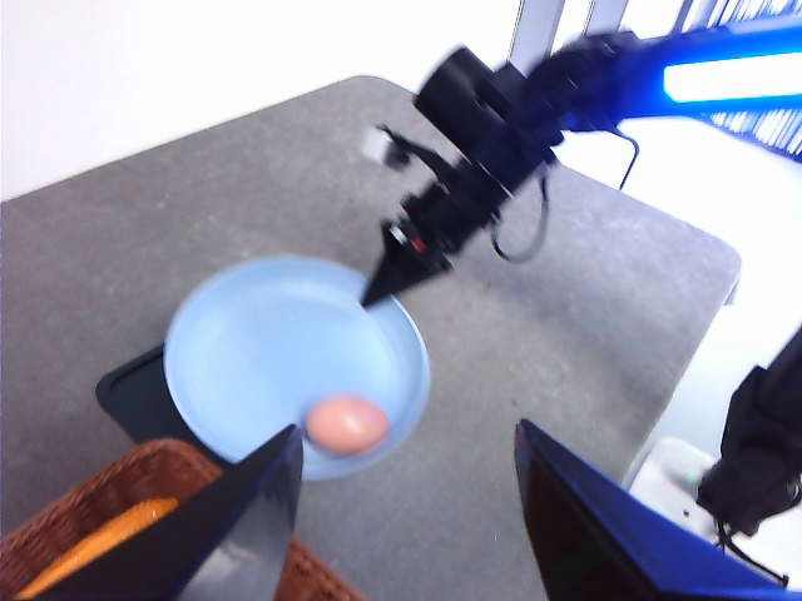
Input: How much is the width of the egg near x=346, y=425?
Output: 4.9 cm
